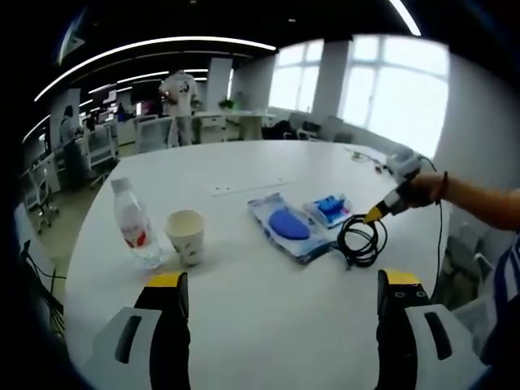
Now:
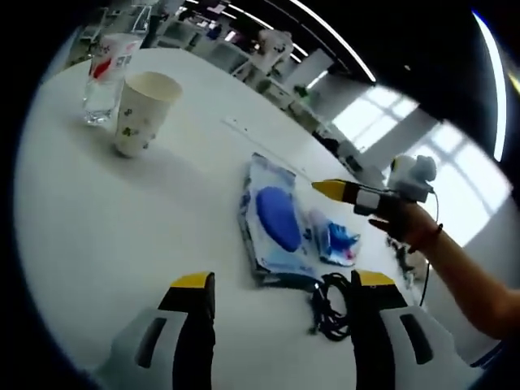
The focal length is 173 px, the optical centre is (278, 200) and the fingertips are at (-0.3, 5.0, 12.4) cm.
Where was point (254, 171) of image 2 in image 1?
[256, 212]
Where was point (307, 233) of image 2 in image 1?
[310, 221]
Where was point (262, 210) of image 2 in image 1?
[279, 231]
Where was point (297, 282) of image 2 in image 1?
[322, 250]
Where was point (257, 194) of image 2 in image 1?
[270, 225]
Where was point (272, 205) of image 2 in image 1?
[281, 223]
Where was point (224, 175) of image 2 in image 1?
[245, 228]
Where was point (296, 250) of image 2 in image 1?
[310, 236]
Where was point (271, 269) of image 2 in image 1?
[304, 253]
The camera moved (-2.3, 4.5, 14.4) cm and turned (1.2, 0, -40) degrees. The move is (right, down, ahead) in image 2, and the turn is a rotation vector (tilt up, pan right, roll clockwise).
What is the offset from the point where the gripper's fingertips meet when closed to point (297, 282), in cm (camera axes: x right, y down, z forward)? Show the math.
Match in image 1: (322, 250)
Lens distortion: too large to triangulate
Estimated depth ≈ 18.9 cm
Right of the camera ≈ 2.3 cm
Down from the camera ≈ 9.8 cm
Offset = (right, down, depth) − fingertips = (2.3, 9.8, 18.9) − (-0.3, 5.0, 12.4) = (2.6, 4.8, 6.5) cm
Is that point where the fingertips would close? no
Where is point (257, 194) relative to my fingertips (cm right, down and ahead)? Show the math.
Match in image 1: (270, 225)
Lens distortion: small
Corrected for the turn = (270, 225) rotated by (-1.2, 0, 40) degrees = (255, 217)
Parallax in y = 217 − 194 = 23 px
Pixels from centre = 217 − 200 = 17 px
Depth = (focal length × move down − pixels from centre × move ahead) / parallax = (173 × 4.5 − 17 × 14.4) / 23 = (778.5 − 244.8) / 23 = 533.7 / 23 = 23.2 cm
Right of the camera = (x − centre x) × depth / focal length = (257 − 278) × 23.2 / 173 = -2.8 cm
Down from the camera = (y − centre y) × depth / focal length = (194 − 200) × 23.2 / 173 = -0.8 cm
Offset = (right, down, depth) − fingertips = (-2.8, -0.8, 23.2) − (-0.3, 5.0, 12.4) = (-2.5, -5.8, 10.8) cm
Is that point where the fingertips would close? no
